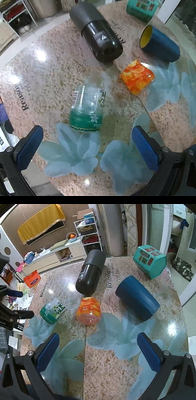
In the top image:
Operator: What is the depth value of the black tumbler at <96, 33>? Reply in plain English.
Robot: The black tumbler at <96, 33> sits about 18.9 centimetres away.
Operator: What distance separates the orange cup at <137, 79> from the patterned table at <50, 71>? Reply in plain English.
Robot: Just about 20.5 centimetres.
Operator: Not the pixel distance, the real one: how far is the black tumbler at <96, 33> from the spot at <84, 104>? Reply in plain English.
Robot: Just about 14.6 centimetres.
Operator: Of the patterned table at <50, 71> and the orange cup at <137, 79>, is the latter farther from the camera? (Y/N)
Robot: N.
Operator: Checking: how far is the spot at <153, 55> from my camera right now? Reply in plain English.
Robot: About 26.4 centimetres from the camera.
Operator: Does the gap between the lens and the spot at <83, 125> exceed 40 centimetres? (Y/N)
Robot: N.
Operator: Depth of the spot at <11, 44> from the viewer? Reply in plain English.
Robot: It's roughly 100.3 centimetres from the lens.
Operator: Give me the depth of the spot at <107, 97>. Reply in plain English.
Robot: Its depth is about 24.2 centimetres.
